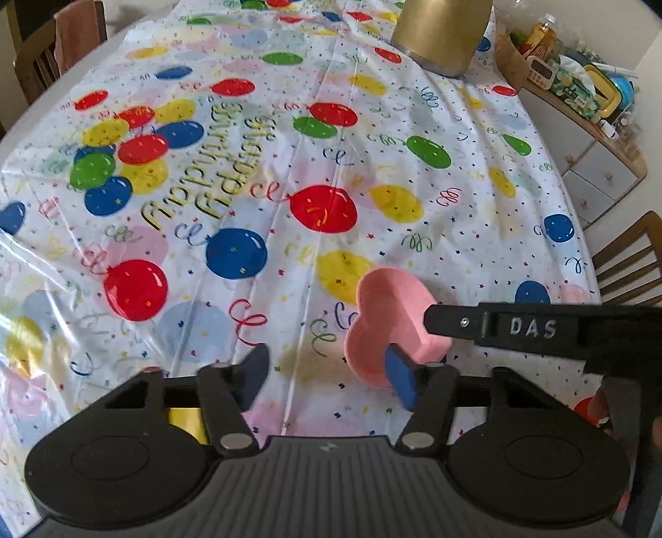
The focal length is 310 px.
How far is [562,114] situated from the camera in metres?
0.496

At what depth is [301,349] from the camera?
0.595 feet

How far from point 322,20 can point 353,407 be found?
0.552 metres

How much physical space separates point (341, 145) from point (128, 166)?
191 millimetres

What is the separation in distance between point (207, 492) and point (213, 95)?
33.5 centimetres

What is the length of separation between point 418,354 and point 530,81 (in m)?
0.686

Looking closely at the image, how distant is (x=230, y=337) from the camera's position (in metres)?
0.175

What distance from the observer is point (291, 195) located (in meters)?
0.229

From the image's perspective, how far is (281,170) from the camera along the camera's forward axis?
0.238m

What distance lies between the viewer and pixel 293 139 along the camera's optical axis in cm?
25.6

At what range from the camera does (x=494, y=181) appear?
290 millimetres

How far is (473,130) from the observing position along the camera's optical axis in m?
0.320

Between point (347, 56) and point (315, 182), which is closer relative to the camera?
point (315, 182)

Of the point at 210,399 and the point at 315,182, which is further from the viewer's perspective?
the point at 315,182

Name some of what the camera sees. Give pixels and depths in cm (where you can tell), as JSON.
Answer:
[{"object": "white cabinet", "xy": [587, 165]}, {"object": "gold vessel", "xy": [442, 32], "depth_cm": 33.7}, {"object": "balloon-print tablecloth", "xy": [289, 165], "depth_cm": 24.1}, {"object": "pink heart-shaped bowl", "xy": [389, 318], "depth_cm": 19.6}]

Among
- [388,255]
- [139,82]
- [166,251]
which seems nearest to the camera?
[166,251]

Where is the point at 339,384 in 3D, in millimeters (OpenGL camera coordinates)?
(7, -64, -177)

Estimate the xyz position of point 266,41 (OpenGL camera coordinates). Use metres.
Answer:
(-0.086, 0.332, -0.340)
